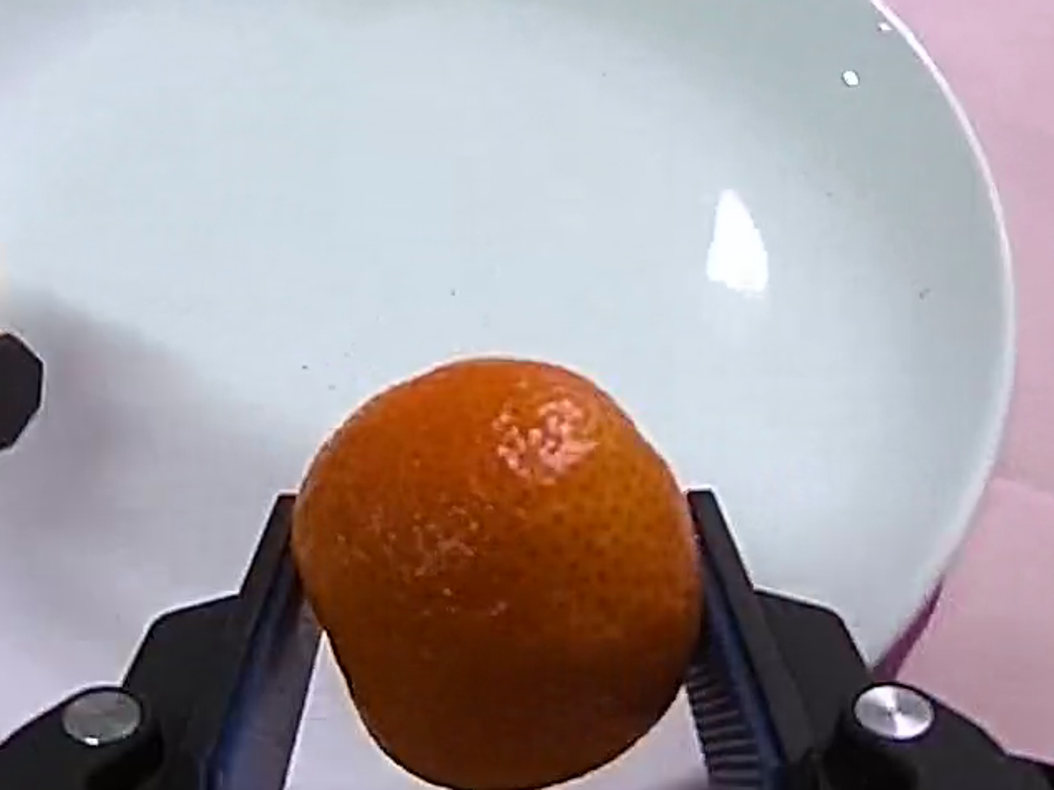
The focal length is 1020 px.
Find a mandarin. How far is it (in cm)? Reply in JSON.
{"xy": [492, 531], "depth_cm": 8.8}
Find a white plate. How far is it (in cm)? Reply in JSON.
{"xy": [297, 128], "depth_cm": 24.0}
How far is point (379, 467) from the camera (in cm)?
9.5
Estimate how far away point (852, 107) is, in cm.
22.4
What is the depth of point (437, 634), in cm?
8.6
